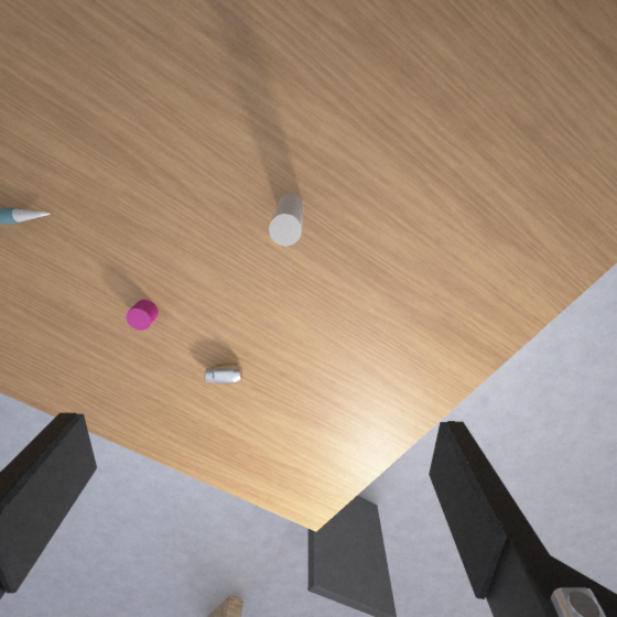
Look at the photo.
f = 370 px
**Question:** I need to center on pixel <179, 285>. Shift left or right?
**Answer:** Left.

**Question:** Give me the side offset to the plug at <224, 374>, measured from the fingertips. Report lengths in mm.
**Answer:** 82 millimeters to the left.

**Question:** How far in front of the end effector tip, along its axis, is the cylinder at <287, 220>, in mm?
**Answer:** 199 millimeters.

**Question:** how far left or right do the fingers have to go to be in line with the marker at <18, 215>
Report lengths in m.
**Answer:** 0.265 meters to the left.

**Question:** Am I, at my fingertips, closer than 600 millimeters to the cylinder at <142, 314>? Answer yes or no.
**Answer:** Yes.

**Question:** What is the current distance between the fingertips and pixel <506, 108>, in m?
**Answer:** 0.359 meters.

